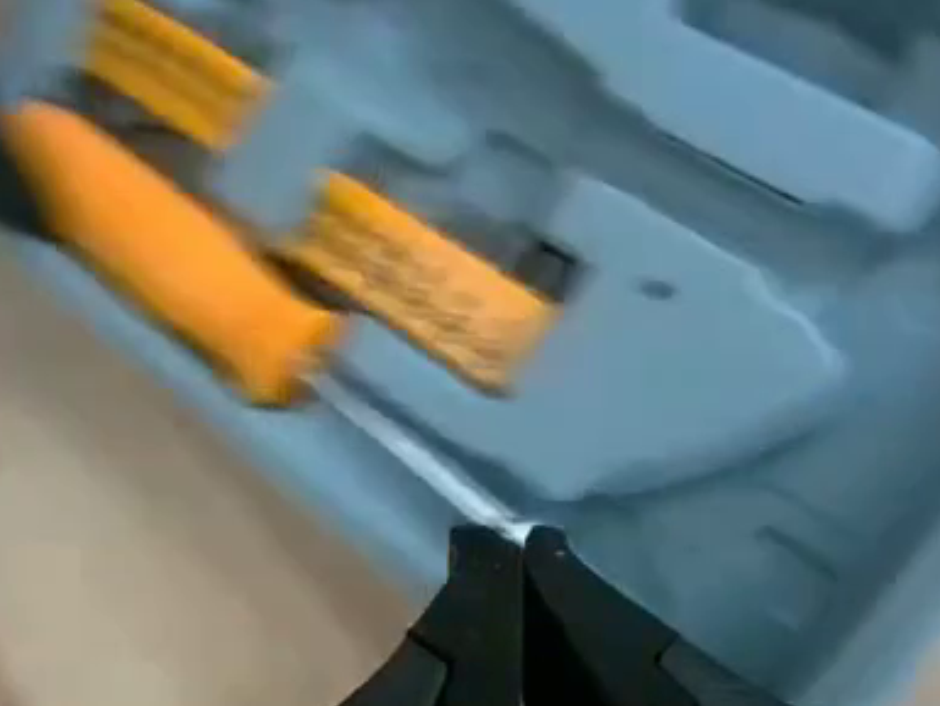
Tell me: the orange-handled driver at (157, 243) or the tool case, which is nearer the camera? tool case
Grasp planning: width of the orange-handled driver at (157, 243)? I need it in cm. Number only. 2.1
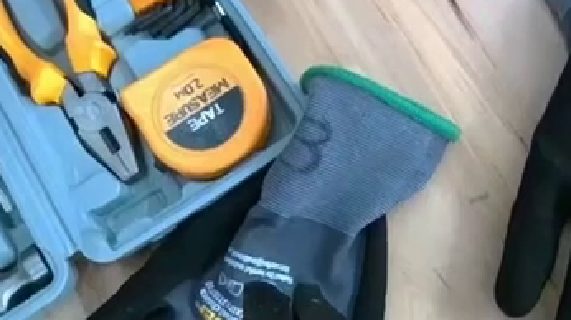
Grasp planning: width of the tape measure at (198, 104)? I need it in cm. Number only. 5.7
